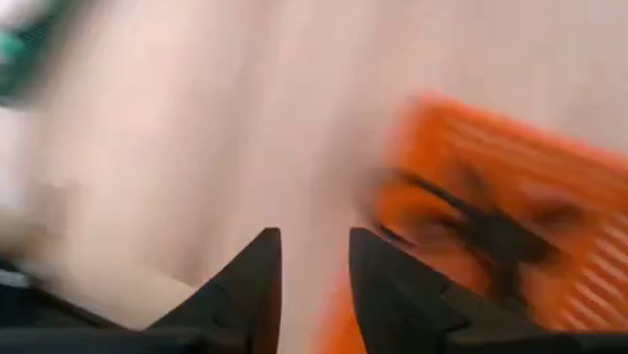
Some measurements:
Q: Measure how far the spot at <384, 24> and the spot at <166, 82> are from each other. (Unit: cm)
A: roughly 12.7 centimeters
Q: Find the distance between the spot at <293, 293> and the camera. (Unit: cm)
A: roughly 24.4 centimeters
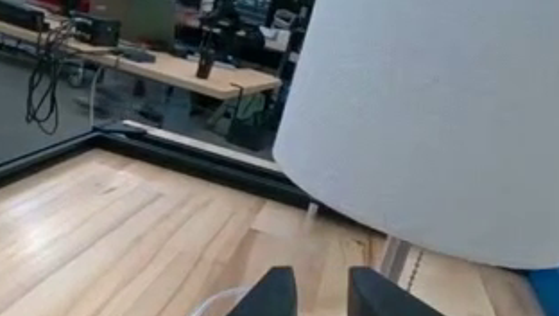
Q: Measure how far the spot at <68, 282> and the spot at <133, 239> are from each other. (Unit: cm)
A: roughly 11.4 centimeters
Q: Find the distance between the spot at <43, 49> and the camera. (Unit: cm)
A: roughly 227.2 centimeters
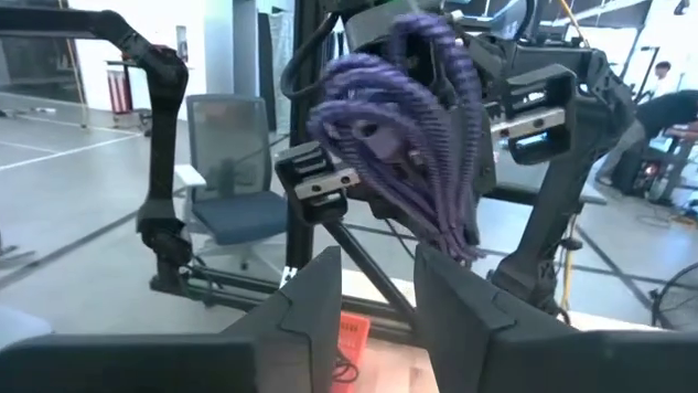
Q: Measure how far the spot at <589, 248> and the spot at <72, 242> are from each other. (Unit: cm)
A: roughly 388.0 centimeters
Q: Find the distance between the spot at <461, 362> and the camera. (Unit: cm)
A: roughly 7.4 centimeters
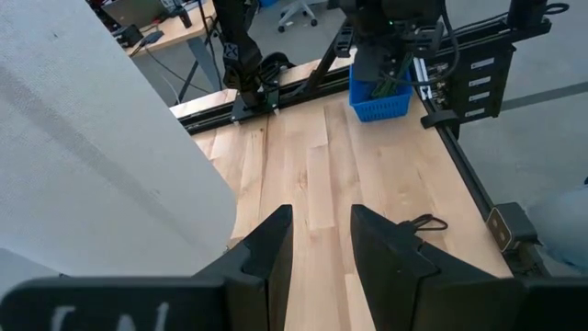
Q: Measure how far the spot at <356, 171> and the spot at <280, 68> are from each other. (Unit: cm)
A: roughly 46.6 centimeters
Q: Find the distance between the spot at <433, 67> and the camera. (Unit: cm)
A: roughly 67.5 centimeters
